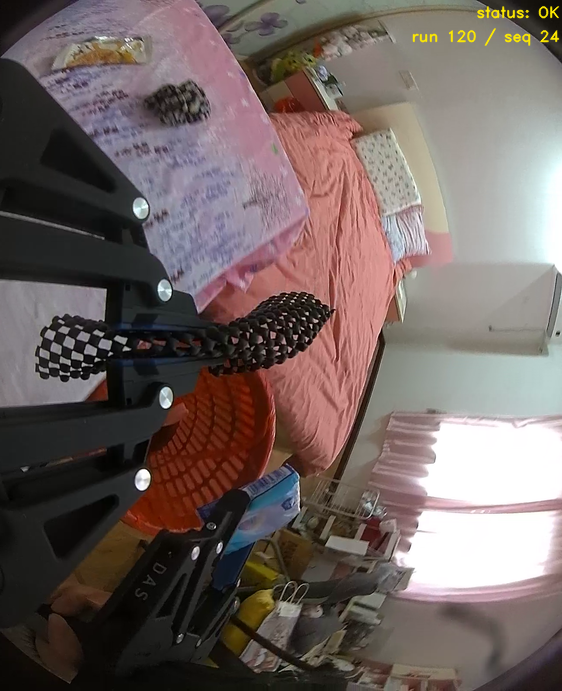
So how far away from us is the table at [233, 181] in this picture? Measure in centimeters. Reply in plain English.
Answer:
Somewhere near 30.8 centimeters.
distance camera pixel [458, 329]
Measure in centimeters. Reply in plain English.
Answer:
Somewhere near 251.1 centimeters.
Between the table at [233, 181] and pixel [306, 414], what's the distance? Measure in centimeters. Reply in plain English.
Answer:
Best guess: 80.6 centimeters.
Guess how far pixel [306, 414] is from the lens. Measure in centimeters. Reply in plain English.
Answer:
About 93.9 centimeters.
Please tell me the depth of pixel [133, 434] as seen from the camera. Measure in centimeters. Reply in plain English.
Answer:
About 6.3 centimeters.
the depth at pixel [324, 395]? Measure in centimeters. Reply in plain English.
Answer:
The camera is 103.3 centimeters from pixel [324, 395].
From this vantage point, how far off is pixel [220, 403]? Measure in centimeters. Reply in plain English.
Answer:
Approximately 44.0 centimeters.
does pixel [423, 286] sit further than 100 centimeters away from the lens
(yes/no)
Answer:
Yes.
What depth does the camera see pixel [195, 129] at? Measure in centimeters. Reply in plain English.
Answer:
I'd say 24.7 centimeters.
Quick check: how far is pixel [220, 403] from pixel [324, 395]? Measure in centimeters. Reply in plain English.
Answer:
Roughly 66.3 centimeters.
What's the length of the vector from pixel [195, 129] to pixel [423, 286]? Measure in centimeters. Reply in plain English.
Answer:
I get 267.3 centimeters.
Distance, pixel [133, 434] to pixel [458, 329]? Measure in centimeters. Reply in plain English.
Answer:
Roughly 319.8 centimeters.
